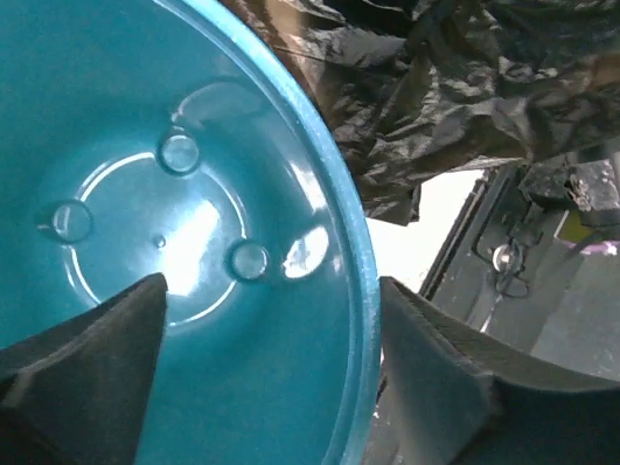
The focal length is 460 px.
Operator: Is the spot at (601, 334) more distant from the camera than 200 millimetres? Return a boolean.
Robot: true
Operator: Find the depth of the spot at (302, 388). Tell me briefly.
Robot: 159 millimetres.
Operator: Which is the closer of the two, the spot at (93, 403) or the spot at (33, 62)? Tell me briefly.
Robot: I'd say the spot at (93, 403).
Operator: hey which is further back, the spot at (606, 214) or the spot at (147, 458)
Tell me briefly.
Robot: The farther one is the spot at (606, 214).
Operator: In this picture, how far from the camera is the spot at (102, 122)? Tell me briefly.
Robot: 185 millimetres, roughly.
